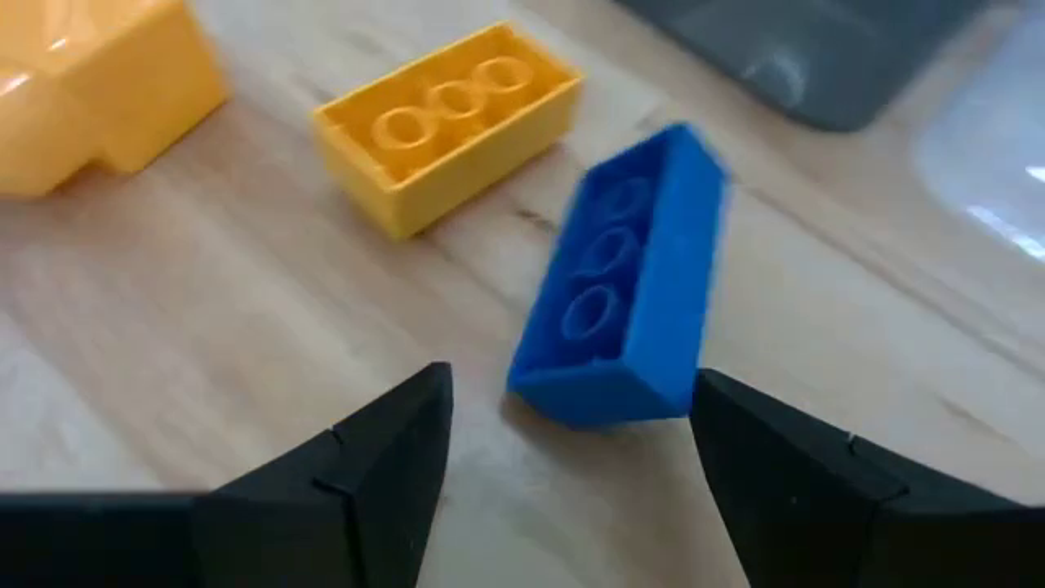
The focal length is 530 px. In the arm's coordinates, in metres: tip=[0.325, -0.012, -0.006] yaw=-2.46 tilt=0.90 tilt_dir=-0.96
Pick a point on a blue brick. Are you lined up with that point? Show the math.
Blue brick: at (622, 302)
Spot straight below the gripper: (576, 388)
Gap right in the picture ~ 0.007 m
Gap up in the picture ~ 0.010 m
Picture right, in the arm's axes = (cos(yaw), sin(yaw)) = (cos(-2.46), sin(-2.46)) = (-0.777, -0.630)
Picture up, in the arm's axes = (-sin(yaw), cos(yaw)) = (0.630, -0.777)
Move = gap right * picture right + gap up * picture up = 0.007 * (-0.777, -0.630) + 0.010 * (0.630, -0.777) = (0.001, -0.012) m
Goal = tip + move = (0.325, -0.012) + (0.001, -0.012) = (0.326, -0.024) m
Length of the move = sqrt(0.001**2 + (-0.012)**2) = 0.012 m
Lined up (within 0.02 m)? 0.012 < 0.02, so yes
